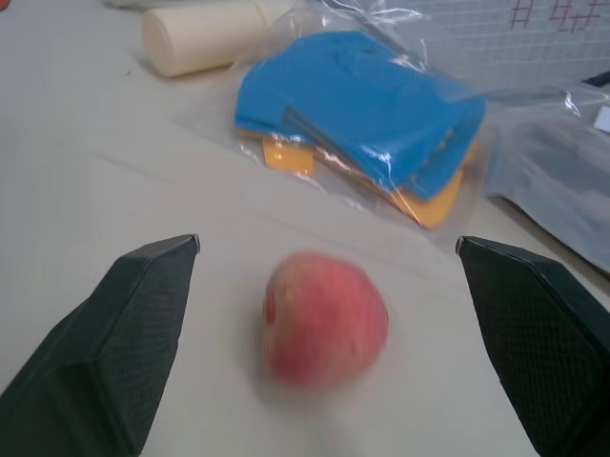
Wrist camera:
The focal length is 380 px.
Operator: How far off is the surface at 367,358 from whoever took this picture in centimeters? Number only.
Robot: 14.6
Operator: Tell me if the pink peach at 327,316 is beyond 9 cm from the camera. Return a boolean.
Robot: True
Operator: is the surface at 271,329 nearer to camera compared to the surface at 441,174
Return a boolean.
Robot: True
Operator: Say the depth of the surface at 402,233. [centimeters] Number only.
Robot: 24.6
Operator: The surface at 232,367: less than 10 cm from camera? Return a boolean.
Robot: False
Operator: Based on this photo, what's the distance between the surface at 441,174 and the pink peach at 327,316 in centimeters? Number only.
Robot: 16.6
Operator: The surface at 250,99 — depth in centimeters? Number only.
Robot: 26.7
